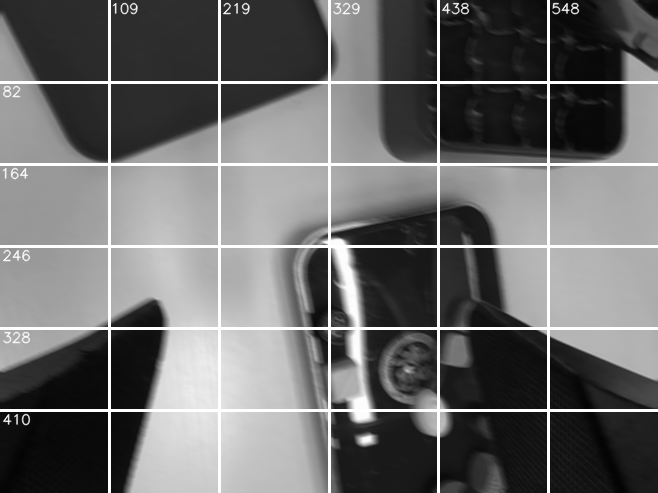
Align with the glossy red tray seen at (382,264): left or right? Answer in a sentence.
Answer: The lateral correction needed for the glossy red tray seen at (382,264) is to the right.
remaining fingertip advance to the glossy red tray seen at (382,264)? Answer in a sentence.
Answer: Along where the gripper points, the separation between its tips and the glossy red tray seen at (382,264) is 15 cm.
